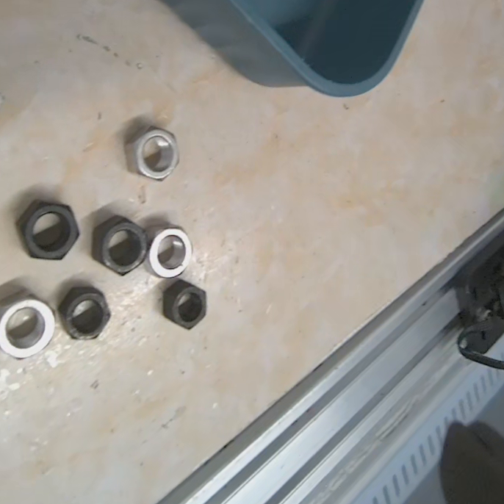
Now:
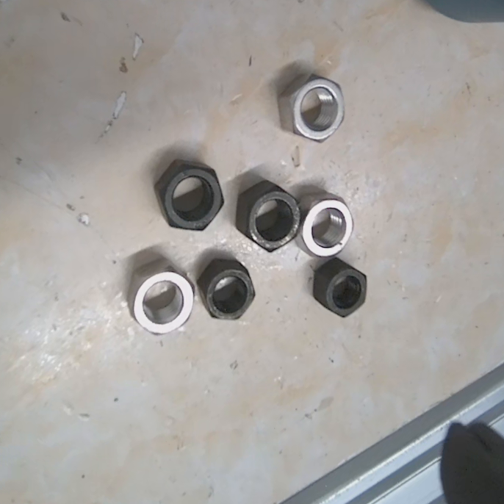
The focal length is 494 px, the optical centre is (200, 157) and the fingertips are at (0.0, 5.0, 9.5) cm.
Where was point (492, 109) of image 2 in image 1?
[295, 153]
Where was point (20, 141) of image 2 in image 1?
out of view
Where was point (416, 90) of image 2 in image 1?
[236, 138]
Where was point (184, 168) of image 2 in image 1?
[42, 205]
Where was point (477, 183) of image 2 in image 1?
[289, 212]
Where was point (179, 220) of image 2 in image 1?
[39, 251]
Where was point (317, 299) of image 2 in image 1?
[166, 317]
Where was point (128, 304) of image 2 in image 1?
out of view
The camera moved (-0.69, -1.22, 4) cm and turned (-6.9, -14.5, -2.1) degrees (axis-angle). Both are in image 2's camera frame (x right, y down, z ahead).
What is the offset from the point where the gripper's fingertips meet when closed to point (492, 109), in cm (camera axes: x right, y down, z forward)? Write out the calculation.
In image 1: (295, 153)
Lens distortion: small
With the camera's turn undone = (295, 153) rotated by (6.9, 14.5, 2.1) degrees = (437, 96)
Disparity in x = 437 - 492 = -55 px
Pixels from centre = 437 - 200 = 237 px
Depth = (focal length * move right - pixels from centre * move ahead) / disparity = (494 * (-0.69) - 237 * 4) / (-55) = (-340.86 - 948) / (-55) = -1288.86 / (-55) = 23.4 cm
Right of the camera ~ 13.8 cm
Down from the camera ~ -2.1 cm
Offset = (right, down, depth) - fingertips = (13.8, -2.1, 23.4) - (0.0, 5.0, 9.5) = (13.8, -7.1, 13.9) cm
Is that point where the fingertips would close? no
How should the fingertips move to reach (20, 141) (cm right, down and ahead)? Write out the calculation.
In image 1: out of view, so can't triangulate
Depth by eye ~ 17.7 cm
Right of the camera = (x - centre x) * depth / focal length = (20 - 200) * 17.7 / 494 = -6.4 cm
Down from the camera = (y - centre y) * depth / focal length = (141 - 157) * 17.7 / 494 = -0.6 cm
Offset = (right, down, depth) - fingertips = (-6.4, -0.6, 17.7) - (0.0, 5.0, 9.5) = (-6.4, -5.6, 8.2) cm
Is that point where the fingertips would close? no
